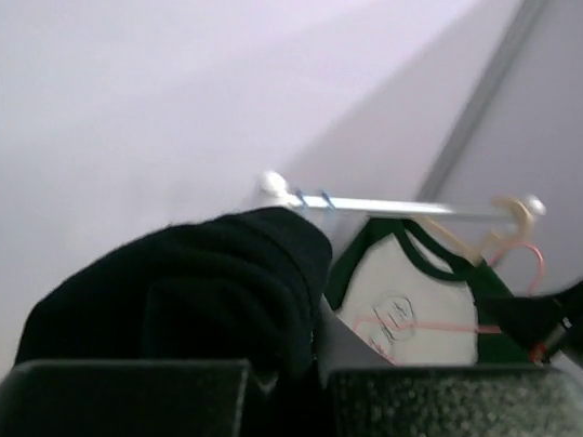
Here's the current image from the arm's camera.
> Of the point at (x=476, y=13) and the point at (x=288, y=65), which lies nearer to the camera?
That's the point at (x=288, y=65).
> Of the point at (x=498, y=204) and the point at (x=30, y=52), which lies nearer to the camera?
That's the point at (x=30, y=52).
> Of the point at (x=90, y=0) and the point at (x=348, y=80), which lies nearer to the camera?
That's the point at (x=90, y=0).
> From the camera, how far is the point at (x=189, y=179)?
I'd say 656 mm.
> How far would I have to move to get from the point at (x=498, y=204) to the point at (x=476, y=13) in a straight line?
Somewhere around 358 mm.
